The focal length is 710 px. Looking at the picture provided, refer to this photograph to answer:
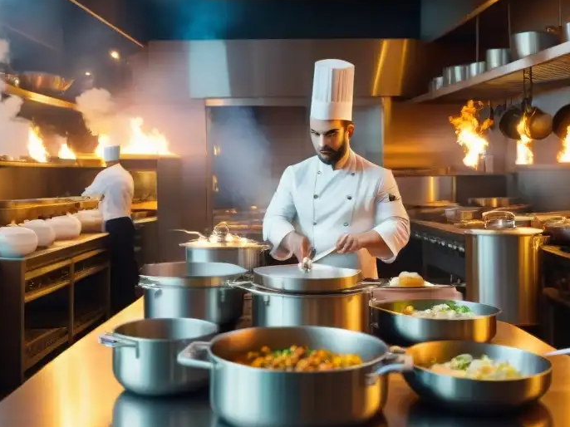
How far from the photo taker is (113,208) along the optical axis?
5.85 m

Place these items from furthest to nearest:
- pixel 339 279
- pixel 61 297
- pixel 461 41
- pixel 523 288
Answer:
pixel 461 41, pixel 61 297, pixel 523 288, pixel 339 279

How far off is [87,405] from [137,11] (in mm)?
5488

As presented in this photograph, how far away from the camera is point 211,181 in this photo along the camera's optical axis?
677 centimetres

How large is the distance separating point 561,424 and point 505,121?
3993 millimetres

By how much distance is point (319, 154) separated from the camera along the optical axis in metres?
3.08

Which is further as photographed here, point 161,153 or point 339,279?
point 161,153

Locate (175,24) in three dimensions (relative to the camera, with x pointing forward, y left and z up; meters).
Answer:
(6.90, 1.07, 1.85)

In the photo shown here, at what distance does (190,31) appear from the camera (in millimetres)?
6896

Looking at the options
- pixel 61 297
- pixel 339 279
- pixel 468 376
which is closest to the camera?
pixel 468 376

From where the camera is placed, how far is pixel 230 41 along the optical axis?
6568 millimetres

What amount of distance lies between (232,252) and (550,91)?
3371 mm

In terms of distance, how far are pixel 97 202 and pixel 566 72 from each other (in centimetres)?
405

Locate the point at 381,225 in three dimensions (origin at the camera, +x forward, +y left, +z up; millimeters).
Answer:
(2888, -392, -48)

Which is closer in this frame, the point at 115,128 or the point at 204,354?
the point at 204,354

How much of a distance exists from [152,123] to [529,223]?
3.78m

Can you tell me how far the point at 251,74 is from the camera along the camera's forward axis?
660 cm

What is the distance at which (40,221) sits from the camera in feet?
16.1

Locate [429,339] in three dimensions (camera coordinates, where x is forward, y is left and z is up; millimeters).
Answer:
(1682, -338, -294)

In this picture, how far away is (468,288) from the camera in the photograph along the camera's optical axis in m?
4.18

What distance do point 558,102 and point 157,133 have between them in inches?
143

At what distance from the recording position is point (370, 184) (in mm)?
3197

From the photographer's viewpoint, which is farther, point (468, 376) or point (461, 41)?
point (461, 41)
